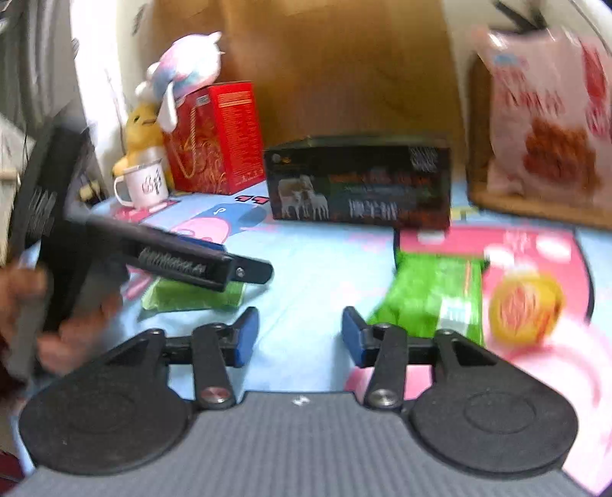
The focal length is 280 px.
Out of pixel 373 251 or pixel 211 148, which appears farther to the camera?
pixel 211 148

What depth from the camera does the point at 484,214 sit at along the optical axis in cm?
25.9

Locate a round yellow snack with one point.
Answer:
(526, 306)

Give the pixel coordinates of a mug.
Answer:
(144,185)

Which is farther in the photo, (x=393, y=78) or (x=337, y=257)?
(x=393, y=78)

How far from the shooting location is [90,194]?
679 millimetres

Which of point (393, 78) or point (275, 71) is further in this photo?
point (275, 71)

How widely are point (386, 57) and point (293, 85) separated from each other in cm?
17.2

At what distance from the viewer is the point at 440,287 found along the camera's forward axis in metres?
0.147

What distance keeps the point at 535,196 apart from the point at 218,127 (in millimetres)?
467

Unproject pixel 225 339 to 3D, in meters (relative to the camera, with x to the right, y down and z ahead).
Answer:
(-0.026, 0.032, 0.094)

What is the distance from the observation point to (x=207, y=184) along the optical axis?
49.3 cm

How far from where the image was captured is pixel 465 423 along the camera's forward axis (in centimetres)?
4.2

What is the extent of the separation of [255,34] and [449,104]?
0.362m

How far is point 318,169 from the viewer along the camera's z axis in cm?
25.9

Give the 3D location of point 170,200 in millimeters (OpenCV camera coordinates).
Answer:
(-257, -92, 515)

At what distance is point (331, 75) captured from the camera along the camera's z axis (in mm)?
394

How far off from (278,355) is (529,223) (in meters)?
0.269

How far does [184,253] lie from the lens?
0.157 meters
